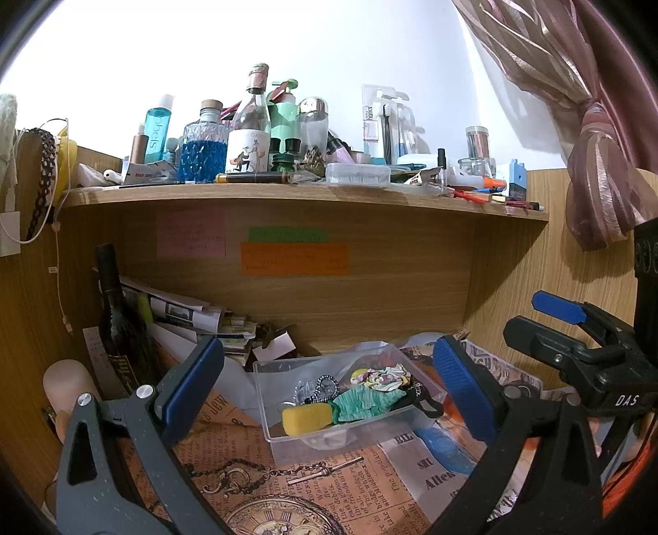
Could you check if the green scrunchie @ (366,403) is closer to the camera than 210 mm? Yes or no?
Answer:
no
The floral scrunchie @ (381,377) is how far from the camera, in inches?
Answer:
~11.8 in
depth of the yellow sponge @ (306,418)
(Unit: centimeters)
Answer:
~26.8 cm
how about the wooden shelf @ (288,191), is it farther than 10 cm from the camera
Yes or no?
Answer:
yes
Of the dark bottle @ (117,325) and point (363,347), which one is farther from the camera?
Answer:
point (363,347)
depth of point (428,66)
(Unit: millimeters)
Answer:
~450 mm
